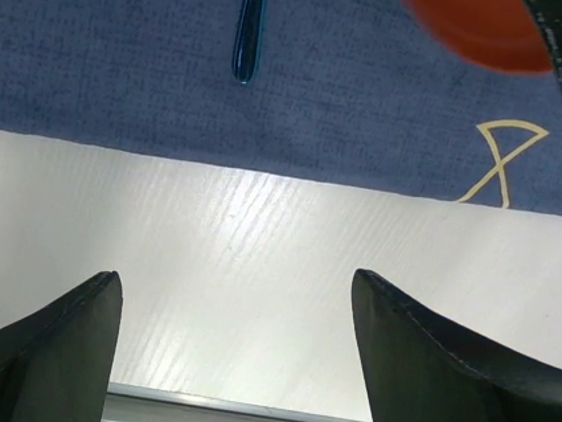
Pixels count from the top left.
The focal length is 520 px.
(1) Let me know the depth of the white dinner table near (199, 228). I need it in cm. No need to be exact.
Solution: roughly 26 cm
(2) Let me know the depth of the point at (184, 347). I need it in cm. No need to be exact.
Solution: roughly 30 cm
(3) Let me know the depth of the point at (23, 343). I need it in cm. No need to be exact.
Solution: roughly 9 cm
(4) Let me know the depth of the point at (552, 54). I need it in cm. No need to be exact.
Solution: roughly 15 cm
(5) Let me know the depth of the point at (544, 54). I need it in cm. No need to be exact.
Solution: roughly 26 cm
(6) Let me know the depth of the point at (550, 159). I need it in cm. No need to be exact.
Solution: roughly 31 cm
